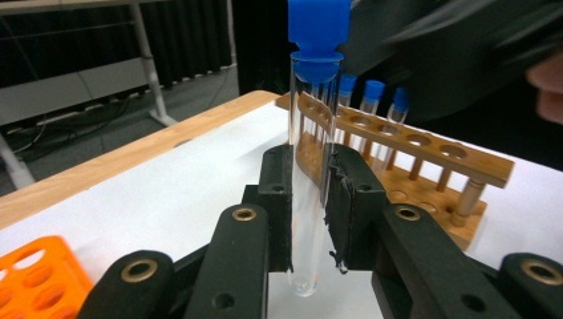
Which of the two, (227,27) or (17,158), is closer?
(17,158)

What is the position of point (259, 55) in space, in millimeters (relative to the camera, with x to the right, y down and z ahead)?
(-102, -509, 1402)

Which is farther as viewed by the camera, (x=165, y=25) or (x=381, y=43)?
(x=165, y=25)

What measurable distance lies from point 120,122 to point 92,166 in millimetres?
1577

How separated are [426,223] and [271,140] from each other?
370 millimetres

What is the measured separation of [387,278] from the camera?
0.07 metres

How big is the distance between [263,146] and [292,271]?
328 mm

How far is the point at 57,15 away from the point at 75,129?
61.4 centimetres

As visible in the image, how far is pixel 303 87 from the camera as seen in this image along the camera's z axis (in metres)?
0.07

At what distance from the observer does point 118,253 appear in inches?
10.51

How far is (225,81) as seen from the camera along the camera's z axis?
2.36 metres

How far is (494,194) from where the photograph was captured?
340 mm

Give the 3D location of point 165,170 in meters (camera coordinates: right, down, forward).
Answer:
(-0.148, 0.015, 0.370)

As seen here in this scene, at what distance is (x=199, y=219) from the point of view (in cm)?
30.1

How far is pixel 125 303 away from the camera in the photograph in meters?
0.05

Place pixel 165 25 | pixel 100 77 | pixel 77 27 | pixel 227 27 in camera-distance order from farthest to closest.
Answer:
pixel 227 27, pixel 165 25, pixel 77 27, pixel 100 77

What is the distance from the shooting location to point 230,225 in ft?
0.22

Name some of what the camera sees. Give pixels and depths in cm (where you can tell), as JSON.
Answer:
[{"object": "clear test tube", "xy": [307, 200]}, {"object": "blue cap", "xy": [319, 25], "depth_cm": 6.1}, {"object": "wooden rack", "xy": [410, 142], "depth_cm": 26.8}]
